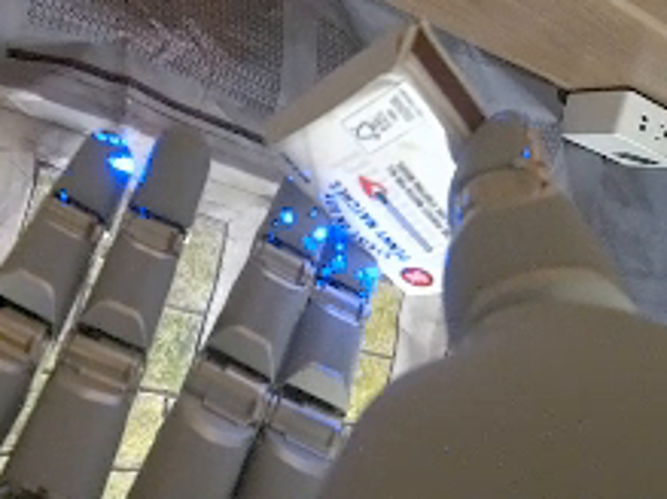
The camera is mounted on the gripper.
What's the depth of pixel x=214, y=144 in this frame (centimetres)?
Approximately 54.8 cm.
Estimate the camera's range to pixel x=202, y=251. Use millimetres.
Approximately 539 mm.
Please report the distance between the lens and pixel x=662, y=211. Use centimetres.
Approximately 99.0 cm.
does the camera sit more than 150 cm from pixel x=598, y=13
No.
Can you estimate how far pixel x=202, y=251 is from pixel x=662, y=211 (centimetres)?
Approximately 68.4 cm.
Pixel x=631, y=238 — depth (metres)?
Approximately 0.971 m.
